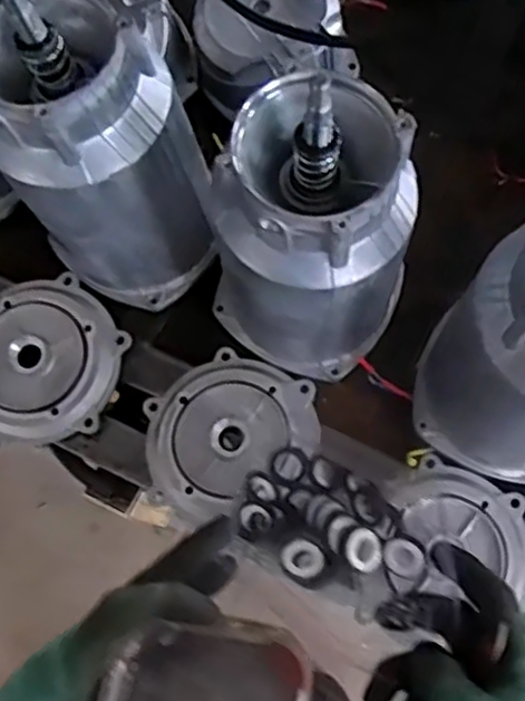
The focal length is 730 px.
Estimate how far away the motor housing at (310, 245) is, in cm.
46.5
